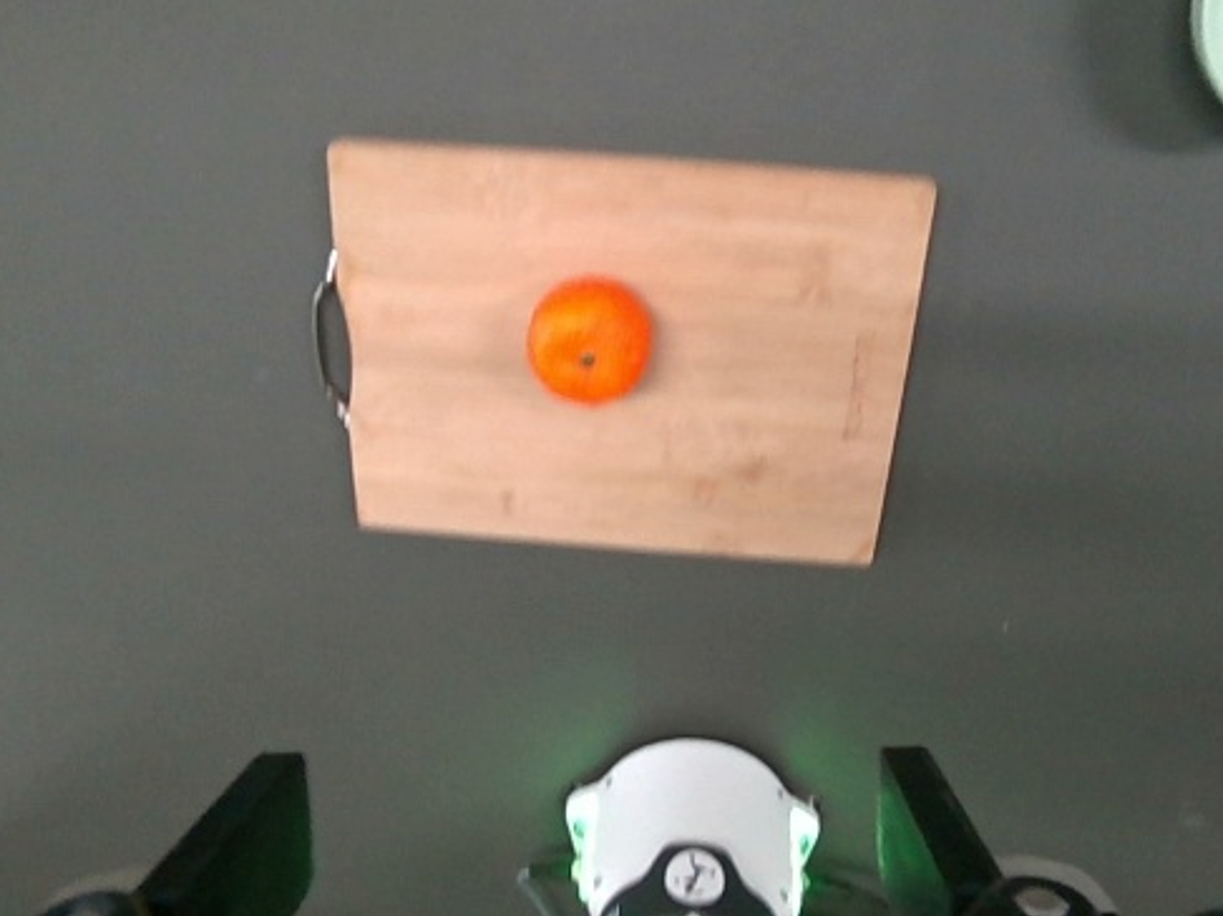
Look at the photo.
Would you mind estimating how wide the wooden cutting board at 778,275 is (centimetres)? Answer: 32.6
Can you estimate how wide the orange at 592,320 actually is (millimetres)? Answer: 66
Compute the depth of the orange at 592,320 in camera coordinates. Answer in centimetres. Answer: 50.8
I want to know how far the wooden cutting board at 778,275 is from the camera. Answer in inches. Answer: 21.4
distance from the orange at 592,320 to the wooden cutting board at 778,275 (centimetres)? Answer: 11.1
